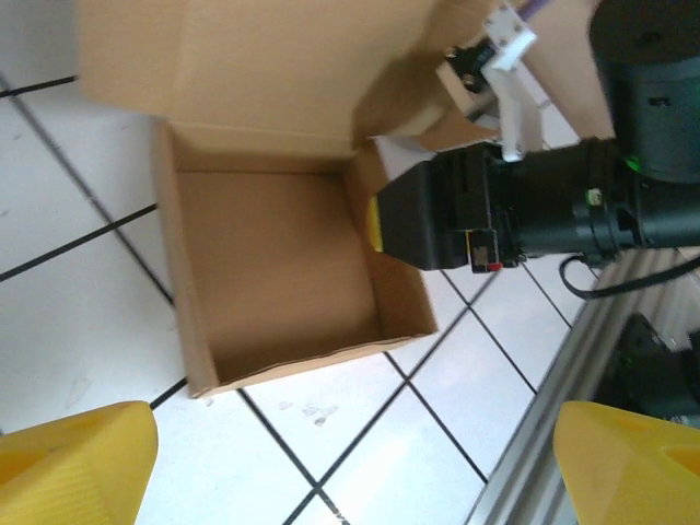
Q: Which of pixel x=584, y=128 or pixel x=567, y=206 is the shorter distance from the camera? Answer in a sentence.
A: Pixel x=567, y=206 is the nearer one.
Q: Depth estimate for pixel x=627, y=439, please. Tell me briefly.
A: Close to 7.3 centimeters.
Q: Say the depth of pixel x=444, y=374. Answer in a sentence.
A: It's roughly 34.0 centimeters from the lens.
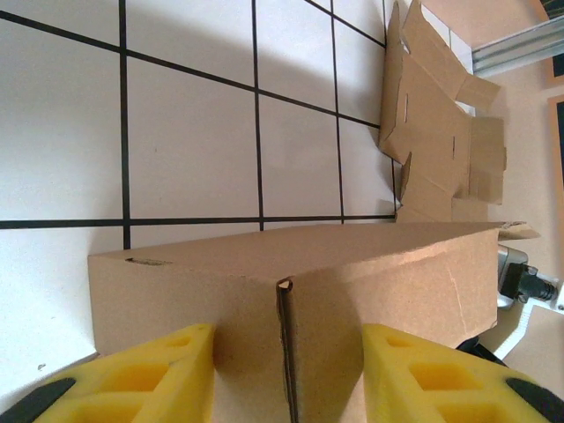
Q: Which of pixel x=175, y=364 or pixel x=512, y=187 is the shorter distance from the camera? Answer in a sentence.
A: Pixel x=175, y=364 is the nearer one.
Q: Depth estimate for pixel x=213, y=110, please. Tell me briefly.
A: Close to 24.2 centimeters.
Q: Say the depth of pixel x=531, y=400. Answer in a sentence.
A: It's roughly 5.7 centimeters from the lens.
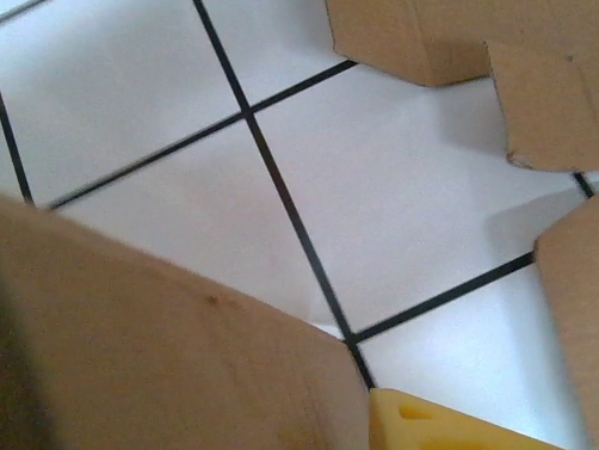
Q: Which of pixel x=539, y=287 or pixel x=34, y=143 is the shorter distance from the camera? Answer in a sentence.
A: Pixel x=539, y=287 is the nearer one.
Q: Depth estimate for pixel x=351, y=66, please. Tell me briefly.
A: Close to 19.2 centimeters.
Q: Say the depth of pixel x=106, y=50. Answer in a sentence.
A: It's roughly 21.5 centimeters from the lens.
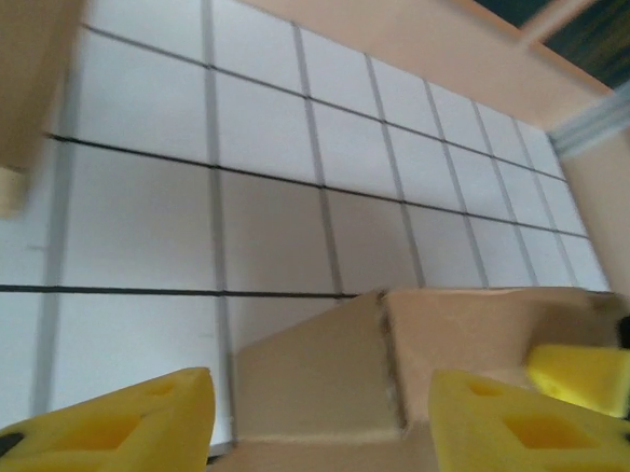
Q: Which of pixel x=273, y=207 or pixel x=373, y=308 is the shorter distance from the camera? Answer in a sentence.
A: Pixel x=373, y=308 is the nearer one.
Q: Depth estimate for pixel x=210, y=86, please. Tell me briefly.
A: Close to 35.5 centimeters.
Q: Say the depth of pixel x=384, y=81. Answer in a sentence.
A: It's roughly 50.4 centimeters from the lens.
